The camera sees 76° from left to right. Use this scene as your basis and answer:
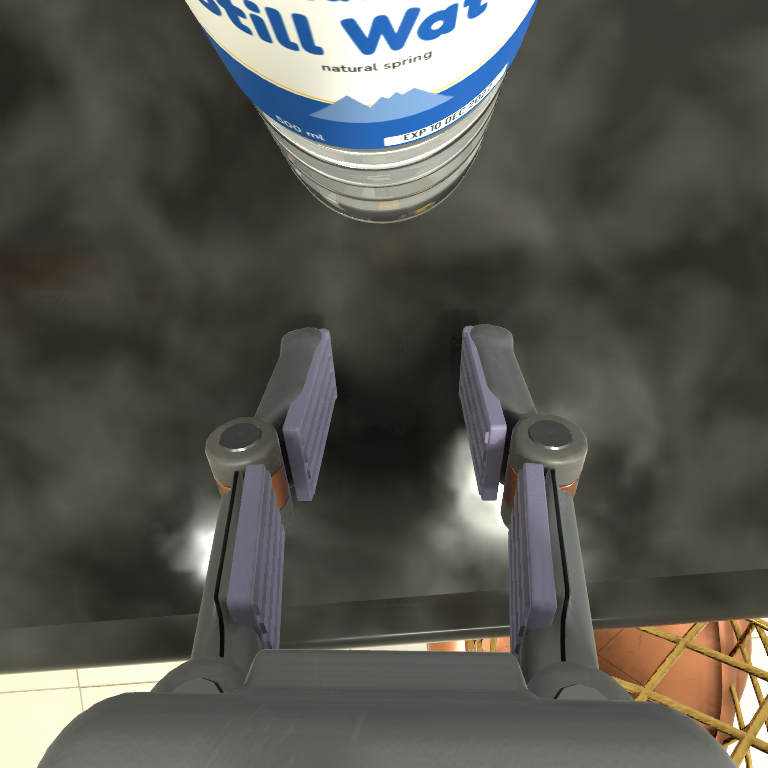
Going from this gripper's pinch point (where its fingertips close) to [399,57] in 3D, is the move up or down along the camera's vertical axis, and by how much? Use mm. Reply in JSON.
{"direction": "up", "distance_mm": 47}

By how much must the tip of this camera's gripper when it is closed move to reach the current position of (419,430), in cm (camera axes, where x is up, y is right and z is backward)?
(-1.4, 0.8, -2.8)

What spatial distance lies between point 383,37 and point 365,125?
0.024 meters

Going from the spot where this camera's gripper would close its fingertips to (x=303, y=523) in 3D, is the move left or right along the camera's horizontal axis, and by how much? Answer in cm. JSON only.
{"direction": "left", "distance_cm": 3.1}

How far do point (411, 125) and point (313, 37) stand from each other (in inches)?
1.17

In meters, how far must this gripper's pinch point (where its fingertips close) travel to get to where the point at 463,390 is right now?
0.020

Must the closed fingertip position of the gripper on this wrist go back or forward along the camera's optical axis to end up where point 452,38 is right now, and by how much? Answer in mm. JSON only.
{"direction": "back", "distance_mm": 68}

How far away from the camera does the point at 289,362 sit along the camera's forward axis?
127 mm

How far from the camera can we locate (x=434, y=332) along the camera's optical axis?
162 mm

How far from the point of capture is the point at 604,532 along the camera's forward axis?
0.163m

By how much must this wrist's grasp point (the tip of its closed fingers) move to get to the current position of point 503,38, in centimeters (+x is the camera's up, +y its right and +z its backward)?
(5.7, 1.6, 5.8)

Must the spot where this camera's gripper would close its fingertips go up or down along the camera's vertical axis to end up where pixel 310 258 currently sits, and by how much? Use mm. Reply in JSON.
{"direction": "up", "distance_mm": 43}

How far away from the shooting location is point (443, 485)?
6.48 inches

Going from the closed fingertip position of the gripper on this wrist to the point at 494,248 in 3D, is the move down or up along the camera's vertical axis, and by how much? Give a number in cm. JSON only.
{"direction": "up", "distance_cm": 4.6}

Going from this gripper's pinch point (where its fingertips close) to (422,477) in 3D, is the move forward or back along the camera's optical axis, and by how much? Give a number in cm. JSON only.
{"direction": "forward", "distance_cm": 2.8}

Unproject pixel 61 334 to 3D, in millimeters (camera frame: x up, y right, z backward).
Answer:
(17, -109, -167)

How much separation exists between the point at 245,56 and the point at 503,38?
4.1cm

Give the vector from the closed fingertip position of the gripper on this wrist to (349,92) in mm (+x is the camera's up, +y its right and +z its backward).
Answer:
(47, -9, 59)

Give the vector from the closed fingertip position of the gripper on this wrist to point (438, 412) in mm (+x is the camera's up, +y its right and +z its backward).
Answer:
(-8, 15, -27)

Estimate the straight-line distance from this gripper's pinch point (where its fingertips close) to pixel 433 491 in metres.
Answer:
0.046
